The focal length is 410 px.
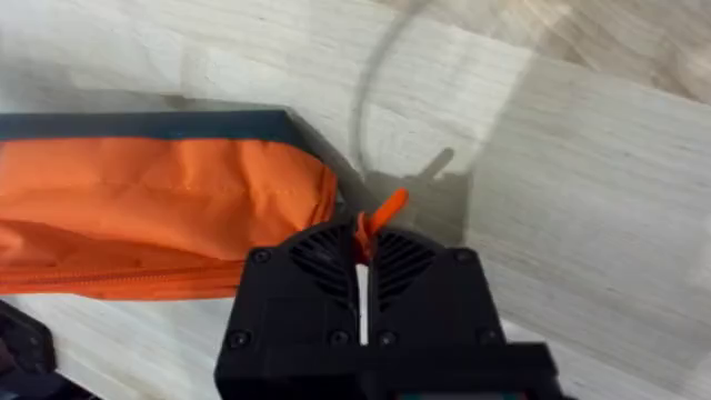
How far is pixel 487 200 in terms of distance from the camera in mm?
207

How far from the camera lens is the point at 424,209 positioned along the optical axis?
0.710ft

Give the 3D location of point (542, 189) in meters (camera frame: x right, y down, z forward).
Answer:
(0.089, -0.002, 0.198)

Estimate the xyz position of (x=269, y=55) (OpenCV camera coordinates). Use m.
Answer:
(-0.045, -0.069, 0.201)

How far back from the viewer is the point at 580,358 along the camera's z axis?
232mm

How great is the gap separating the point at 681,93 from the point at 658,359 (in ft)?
0.476

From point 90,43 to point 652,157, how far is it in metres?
0.288

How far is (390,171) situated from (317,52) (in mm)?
69

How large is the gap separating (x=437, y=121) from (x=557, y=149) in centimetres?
5.7

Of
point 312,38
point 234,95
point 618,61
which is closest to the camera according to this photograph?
point 618,61

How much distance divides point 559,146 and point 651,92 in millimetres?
41

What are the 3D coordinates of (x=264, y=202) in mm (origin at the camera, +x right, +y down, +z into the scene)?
(-48, 4, 206)

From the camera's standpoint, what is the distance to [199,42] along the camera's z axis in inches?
8.15

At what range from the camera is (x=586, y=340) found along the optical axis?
227 millimetres

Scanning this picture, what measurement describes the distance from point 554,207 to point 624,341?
0.299 feet

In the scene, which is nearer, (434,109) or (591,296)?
(434,109)

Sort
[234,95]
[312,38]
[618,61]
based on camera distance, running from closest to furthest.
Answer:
[618,61] < [312,38] < [234,95]

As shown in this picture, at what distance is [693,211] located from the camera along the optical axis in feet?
0.611

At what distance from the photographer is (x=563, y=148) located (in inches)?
7.40

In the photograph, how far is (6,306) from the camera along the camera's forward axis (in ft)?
1.113

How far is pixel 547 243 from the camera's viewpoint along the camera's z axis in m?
0.209

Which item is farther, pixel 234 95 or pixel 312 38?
pixel 234 95

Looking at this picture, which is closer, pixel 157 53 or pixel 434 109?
pixel 434 109
